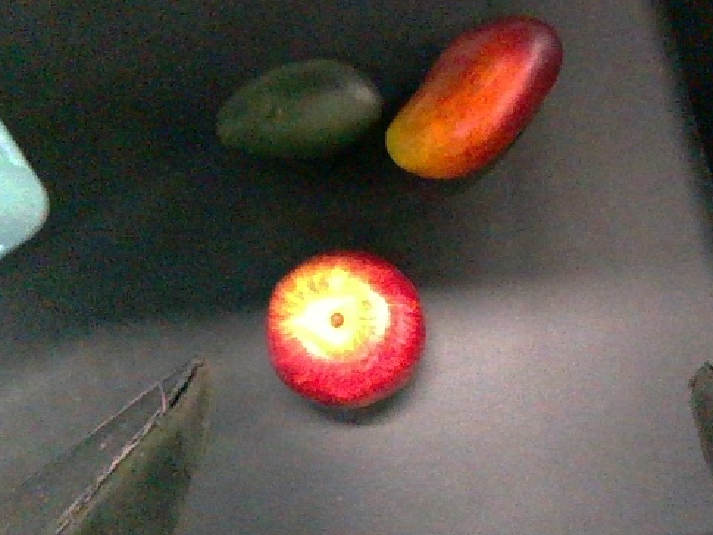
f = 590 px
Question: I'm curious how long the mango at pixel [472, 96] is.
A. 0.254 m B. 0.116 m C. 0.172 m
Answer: B

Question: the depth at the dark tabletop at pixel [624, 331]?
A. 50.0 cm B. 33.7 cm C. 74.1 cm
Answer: B

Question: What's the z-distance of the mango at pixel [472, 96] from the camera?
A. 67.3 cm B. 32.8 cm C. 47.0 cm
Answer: B

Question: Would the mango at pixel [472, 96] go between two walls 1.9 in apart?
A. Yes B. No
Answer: B

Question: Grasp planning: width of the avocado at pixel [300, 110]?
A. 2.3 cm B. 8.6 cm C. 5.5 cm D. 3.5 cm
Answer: C

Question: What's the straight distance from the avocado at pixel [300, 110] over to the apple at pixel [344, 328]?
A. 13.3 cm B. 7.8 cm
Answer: A

